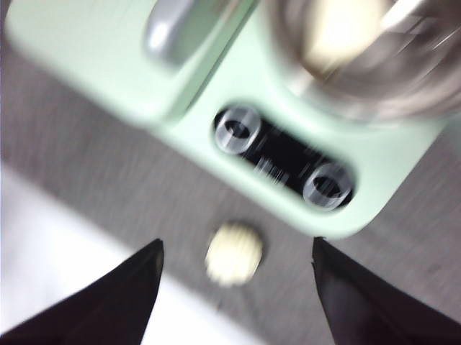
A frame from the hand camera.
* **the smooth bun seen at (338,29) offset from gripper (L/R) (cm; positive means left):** -6.1
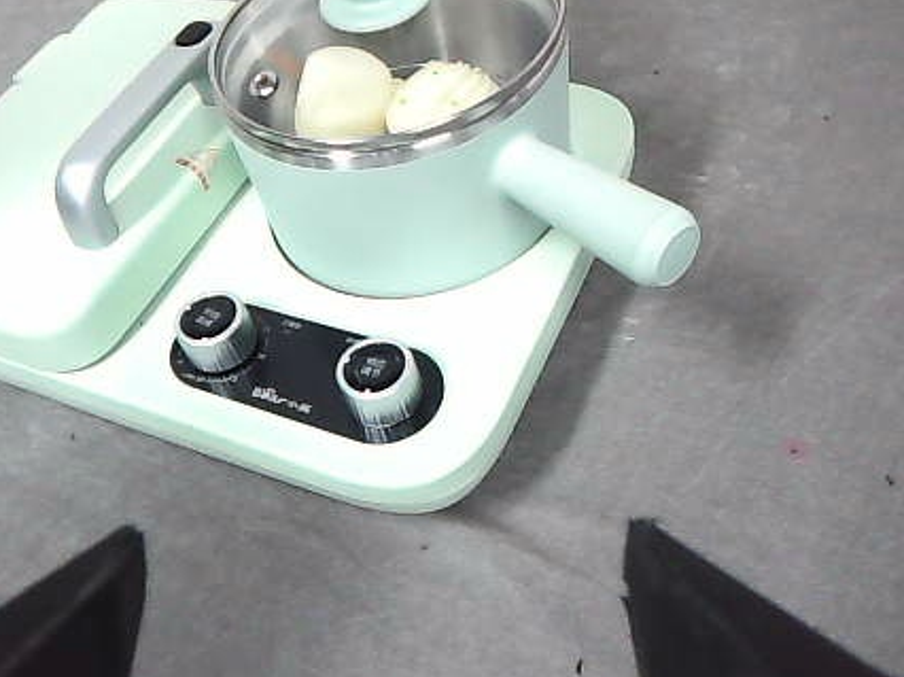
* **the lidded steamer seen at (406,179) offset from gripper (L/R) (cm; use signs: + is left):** -1.0
